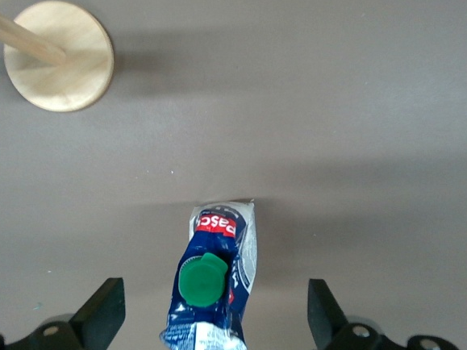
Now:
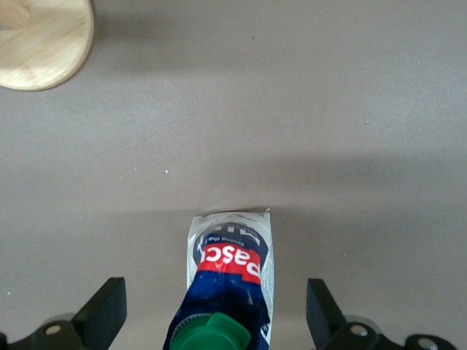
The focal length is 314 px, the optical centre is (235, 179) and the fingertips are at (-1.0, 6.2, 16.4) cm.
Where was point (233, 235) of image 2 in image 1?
[219, 211]
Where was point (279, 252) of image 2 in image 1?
[262, 234]
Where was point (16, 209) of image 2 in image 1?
[54, 204]
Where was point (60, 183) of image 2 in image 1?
[88, 183]
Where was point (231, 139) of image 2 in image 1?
[222, 146]
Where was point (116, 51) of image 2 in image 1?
[131, 79]
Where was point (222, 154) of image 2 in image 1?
[215, 157]
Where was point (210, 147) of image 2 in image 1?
[206, 152]
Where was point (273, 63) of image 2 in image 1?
[254, 86]
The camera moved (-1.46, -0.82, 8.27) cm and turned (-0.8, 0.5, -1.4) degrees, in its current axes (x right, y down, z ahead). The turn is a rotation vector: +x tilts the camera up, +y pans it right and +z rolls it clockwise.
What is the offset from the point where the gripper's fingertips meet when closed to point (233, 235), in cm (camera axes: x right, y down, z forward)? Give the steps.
Same point in image 1: (219, 211)
Lens distortion: small
Corrected for the turn = (219, 211) rotated by (0.8, -0.5, 1.4) degrees = (216, 206)
Disparity in y = 206 - 235 = -29 px
Pixels from centre = 206 - 179 = 27 px
Depth = (focal length * move down - pixels from centre * move ahead) / disparity = (314 * (-0.82) - 27 * 8.27) / (-29) = (-257.48 - 223.29) / (-29) = -480.77 / (-29) = 16.6 cm
Right of the camera = (x - centre x) * depth / focal length = (233 - 235) * 16.6 / 314 = -0.1 cm
Down from the camera = (y - centre y) * depth / focal length = (235 - 179) * 16.6 / 314 = 3.0 cm
Offset = (right, down, depth) - fingertips = (-0.1, 3.0, 16.6) - (-1.0, 6.2, 16.4) = (0.9, -3.2, 0.2) cm
Would the fingertips close on that exact spot? no
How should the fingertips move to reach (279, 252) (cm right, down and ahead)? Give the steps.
Same point in image 1: (262, 234)
Lens distortion: small
Corrected for the turn = (262, 234) rotated by (0.8, -0.5, 1.4) degrees = (258, 230)
Disparity in y = 230 - 252 = -22 px
Pixels from centre = 230 - 179 = 51 px
Depth = (focal length * move down - pixels from centre * move ahead) / disparity = (314 * (-0.82) - 51 * 8.27) / (-22) = (-257.48 - 421.77) / (-22) = -679.25 / (-22) = 30.9 cm
Right of the camera = (x - centre x) * depth / focal length = (279 - 235) * 30.9 / 314 = 4.3 cm
Down from the camera = (y - centre y) * depth / focal length = (252 - 179) * 30.9 / 314 = 7.2 cm
Offset = (right, down, depth) - fingertips = (4.3, 7.2, 30.9) - (-1.0, 6.2, 16.4) = (5.3, 1.0, 14.5) cm
Would the fingertips close on that exact spot? no
